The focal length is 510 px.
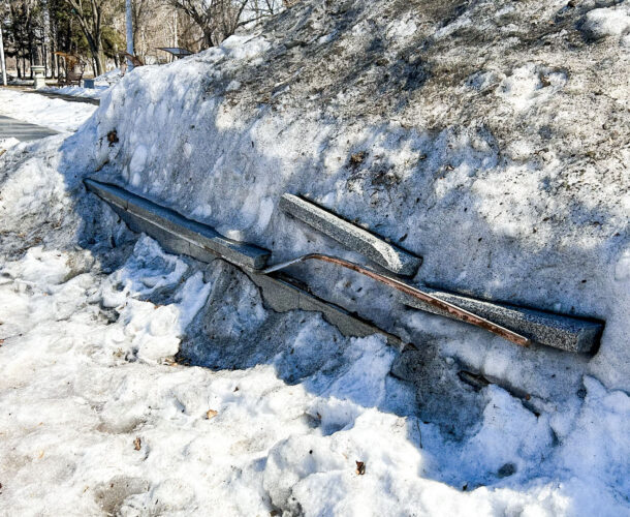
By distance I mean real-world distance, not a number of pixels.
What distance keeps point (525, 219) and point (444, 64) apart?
6.67 feet

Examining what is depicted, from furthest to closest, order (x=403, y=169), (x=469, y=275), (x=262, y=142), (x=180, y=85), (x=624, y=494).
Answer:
(x=180, y=85)
(x=262, y=142)
(x=403, y=169)
(x=469, y=275)
(x=624, y=494)

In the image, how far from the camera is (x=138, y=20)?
29375 mm

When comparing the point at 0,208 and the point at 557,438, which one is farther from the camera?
the point at 0,208

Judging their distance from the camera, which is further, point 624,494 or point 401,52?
point 401,52

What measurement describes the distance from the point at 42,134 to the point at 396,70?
9.02m

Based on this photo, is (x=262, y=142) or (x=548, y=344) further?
(x=262, y=142)

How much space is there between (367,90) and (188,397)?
128 inches

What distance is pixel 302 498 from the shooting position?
2.77 metres

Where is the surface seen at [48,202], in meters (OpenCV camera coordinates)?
(-3.56, -0.75, 6.75)

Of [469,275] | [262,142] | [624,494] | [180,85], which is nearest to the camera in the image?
[624,494]

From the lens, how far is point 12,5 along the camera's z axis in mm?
33906

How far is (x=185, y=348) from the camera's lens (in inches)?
180

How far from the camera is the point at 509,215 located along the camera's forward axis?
3373 millimetres

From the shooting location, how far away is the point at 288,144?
4.81 meters

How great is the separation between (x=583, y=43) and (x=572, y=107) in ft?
2.90

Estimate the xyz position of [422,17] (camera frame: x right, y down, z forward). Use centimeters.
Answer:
(116, -259, 543)

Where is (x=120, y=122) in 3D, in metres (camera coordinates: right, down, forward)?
(-2.63, -1.83, 6.84)

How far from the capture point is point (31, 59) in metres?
36.5

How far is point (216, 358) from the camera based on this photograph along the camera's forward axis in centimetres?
440

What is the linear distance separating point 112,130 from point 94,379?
4097mm

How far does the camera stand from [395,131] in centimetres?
431

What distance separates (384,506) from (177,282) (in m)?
3.33
